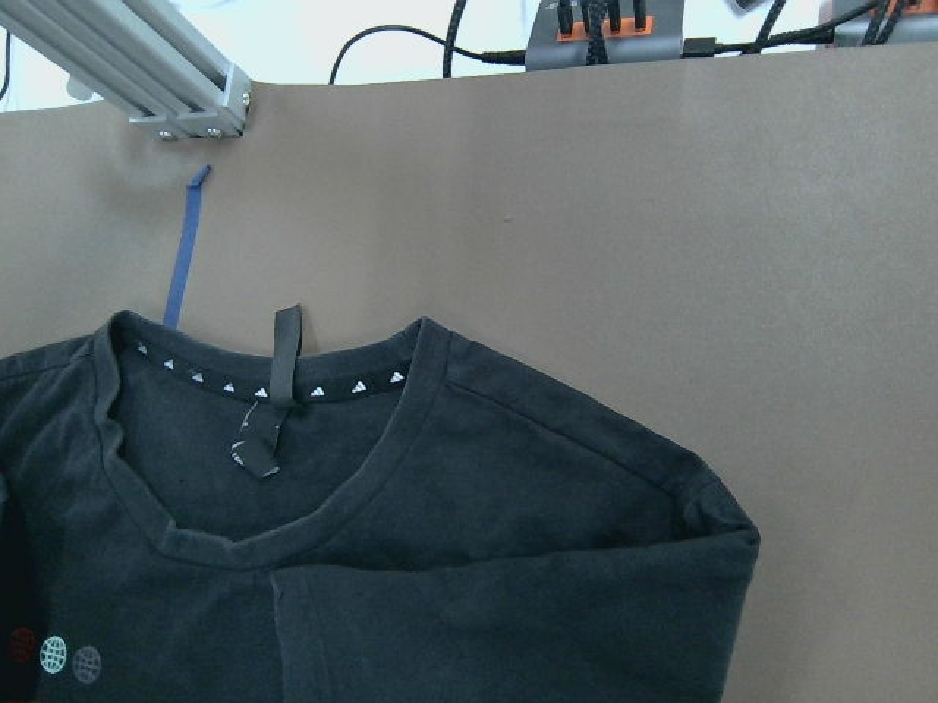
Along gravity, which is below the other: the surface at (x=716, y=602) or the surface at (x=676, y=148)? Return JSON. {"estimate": "surface at (x=676, y=148)"}
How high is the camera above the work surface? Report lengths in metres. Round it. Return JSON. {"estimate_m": 0.30}
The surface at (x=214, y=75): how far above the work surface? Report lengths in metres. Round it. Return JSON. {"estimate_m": 0.04}
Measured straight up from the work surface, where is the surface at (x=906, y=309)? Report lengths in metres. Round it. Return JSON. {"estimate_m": 0.00}
